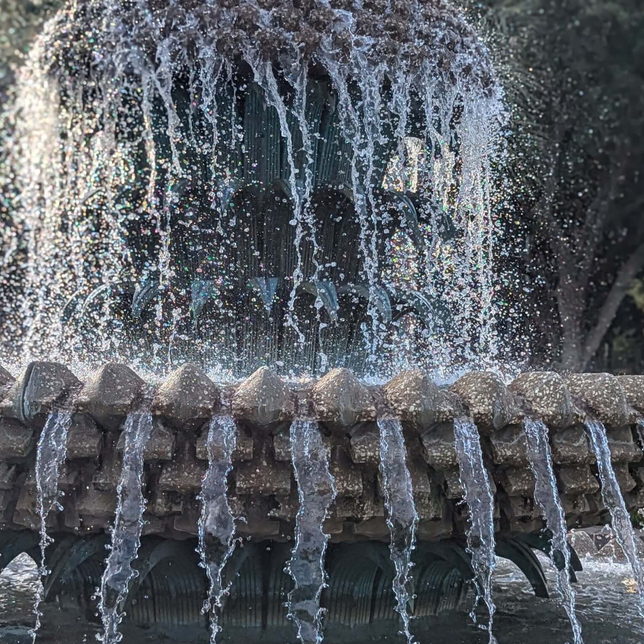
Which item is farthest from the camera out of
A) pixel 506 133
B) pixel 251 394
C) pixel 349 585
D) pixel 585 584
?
pixel 506 133

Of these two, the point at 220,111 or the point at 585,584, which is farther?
the point at 585,584

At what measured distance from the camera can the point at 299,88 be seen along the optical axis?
485 cm

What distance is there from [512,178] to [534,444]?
535 inches

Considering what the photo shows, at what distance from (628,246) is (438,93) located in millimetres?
21572

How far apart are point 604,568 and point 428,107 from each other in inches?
130

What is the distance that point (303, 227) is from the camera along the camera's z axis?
5024mm

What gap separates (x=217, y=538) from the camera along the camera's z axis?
366 centimetres

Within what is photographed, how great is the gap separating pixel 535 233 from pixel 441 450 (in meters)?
18.7

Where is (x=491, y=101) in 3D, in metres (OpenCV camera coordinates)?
(0.93, -1.20, 5.68)

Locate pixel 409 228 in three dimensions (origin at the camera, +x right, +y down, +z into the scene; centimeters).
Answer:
(45, -48, 531)

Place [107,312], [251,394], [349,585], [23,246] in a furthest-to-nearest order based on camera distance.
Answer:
[23,246] > [107,312] > [349,585] > [251,394]

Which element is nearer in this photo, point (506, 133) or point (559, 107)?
point (506, 133)

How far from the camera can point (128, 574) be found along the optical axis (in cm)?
390

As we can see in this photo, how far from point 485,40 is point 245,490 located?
3978mm

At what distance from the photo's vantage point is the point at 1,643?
429 cm

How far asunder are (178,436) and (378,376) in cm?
167

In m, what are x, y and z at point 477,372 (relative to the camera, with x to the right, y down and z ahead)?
(0.54, 0.18, 3.63)

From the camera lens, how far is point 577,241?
73.7 feet

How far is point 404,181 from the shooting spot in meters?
5.78

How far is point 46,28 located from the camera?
18.5ft

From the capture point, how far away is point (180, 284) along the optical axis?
5.06 metres

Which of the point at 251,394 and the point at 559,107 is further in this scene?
the point at 559,107
